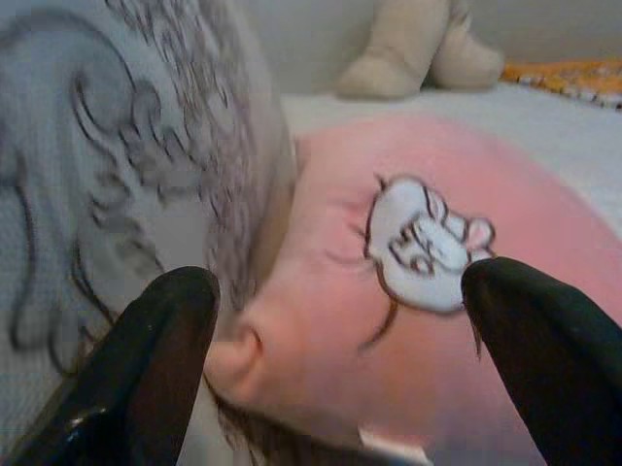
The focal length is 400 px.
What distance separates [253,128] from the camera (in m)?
0.289

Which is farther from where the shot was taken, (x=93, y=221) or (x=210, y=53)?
(x=210, y=53)

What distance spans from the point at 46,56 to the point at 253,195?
0.543ft

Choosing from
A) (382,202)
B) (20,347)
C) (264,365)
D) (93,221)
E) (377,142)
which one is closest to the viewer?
(20,347)

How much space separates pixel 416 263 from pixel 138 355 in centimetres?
13.9

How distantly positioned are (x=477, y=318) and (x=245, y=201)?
167 mm

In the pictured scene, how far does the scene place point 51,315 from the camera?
8.3 centimetres

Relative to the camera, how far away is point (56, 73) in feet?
0.312

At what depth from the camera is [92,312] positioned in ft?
0.315

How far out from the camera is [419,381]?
0.504 ft

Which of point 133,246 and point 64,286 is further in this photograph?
point 133,246

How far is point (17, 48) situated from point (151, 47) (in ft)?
0.197

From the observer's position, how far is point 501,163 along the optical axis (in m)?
0.276

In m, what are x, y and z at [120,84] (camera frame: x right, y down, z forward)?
(-0.058, -0.045, 0.119)

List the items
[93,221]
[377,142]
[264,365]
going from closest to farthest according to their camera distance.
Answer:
[93,221], [264,365], [377,142]

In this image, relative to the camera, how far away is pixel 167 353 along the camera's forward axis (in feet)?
0.231

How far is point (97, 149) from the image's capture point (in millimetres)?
107

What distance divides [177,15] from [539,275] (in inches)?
6.93

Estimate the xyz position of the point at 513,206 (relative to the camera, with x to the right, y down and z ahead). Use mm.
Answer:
(114, -16, 226)

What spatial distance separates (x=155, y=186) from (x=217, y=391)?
0.270 feet

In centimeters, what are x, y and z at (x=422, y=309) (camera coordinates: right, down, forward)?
(4.5, 3.1, 16.6)

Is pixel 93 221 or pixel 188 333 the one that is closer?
pixel 188 333

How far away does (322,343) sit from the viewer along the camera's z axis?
160 millimetres
